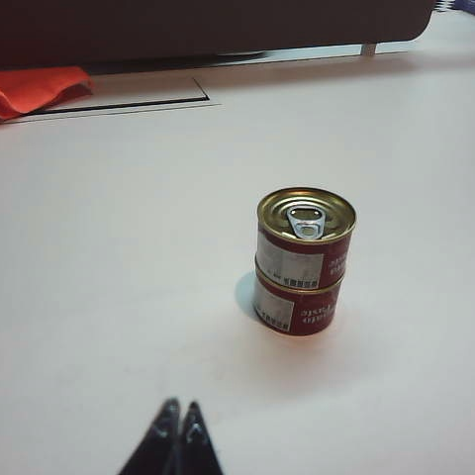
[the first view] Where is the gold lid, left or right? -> Right
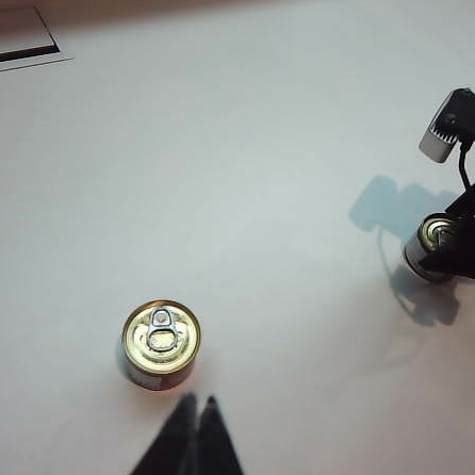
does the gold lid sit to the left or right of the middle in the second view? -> Left
